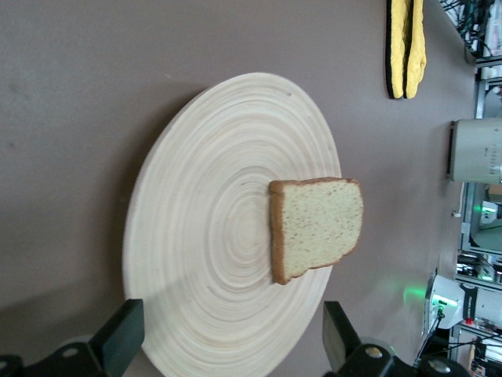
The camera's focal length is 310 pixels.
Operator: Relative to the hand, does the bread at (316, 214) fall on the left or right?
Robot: right
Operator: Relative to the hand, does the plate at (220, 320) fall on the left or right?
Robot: left
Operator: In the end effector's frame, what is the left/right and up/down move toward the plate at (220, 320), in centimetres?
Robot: left 2.1cm / down 6.9cm
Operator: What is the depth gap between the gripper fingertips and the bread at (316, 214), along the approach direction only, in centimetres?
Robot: about 19.4cm
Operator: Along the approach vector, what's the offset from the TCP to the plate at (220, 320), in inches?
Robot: about 4.6in
